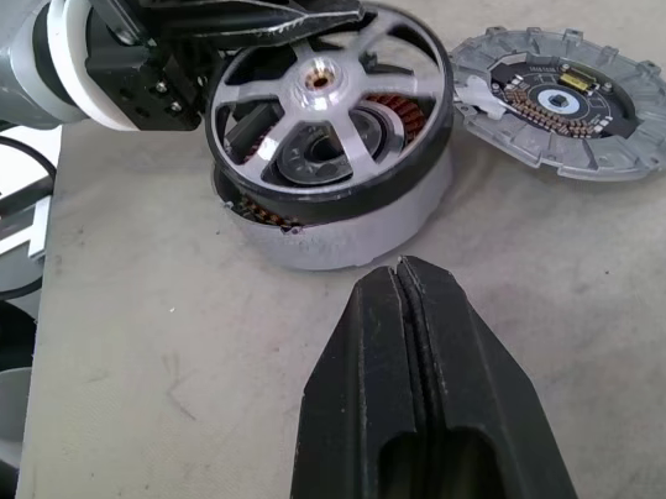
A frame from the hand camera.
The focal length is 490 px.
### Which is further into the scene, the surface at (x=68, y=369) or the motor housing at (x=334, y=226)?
the surface at (x=68, y=369)

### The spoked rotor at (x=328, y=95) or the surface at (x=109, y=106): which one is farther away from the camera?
the surface at (x=109, y=106)

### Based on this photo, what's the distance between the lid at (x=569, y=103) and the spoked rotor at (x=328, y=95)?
88 millimeters

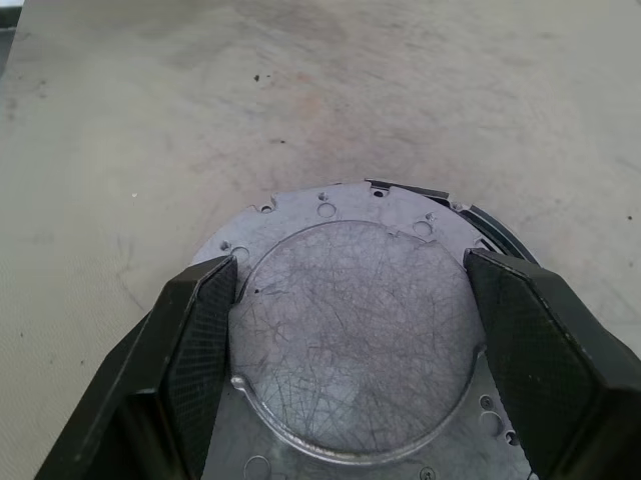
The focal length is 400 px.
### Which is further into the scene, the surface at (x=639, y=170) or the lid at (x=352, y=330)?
the surface at (x=639, y=170)

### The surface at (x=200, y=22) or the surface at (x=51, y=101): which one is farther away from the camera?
the surface at (x=200, y=22)

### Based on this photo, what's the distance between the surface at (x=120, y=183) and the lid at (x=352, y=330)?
114 millimeters

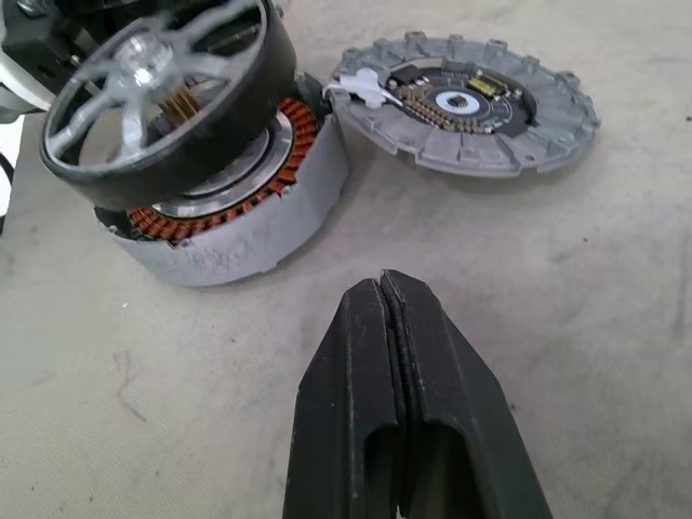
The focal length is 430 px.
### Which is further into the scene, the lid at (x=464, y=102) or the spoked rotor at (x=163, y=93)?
the lid

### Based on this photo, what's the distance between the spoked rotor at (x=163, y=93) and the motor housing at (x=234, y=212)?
38 millimeters

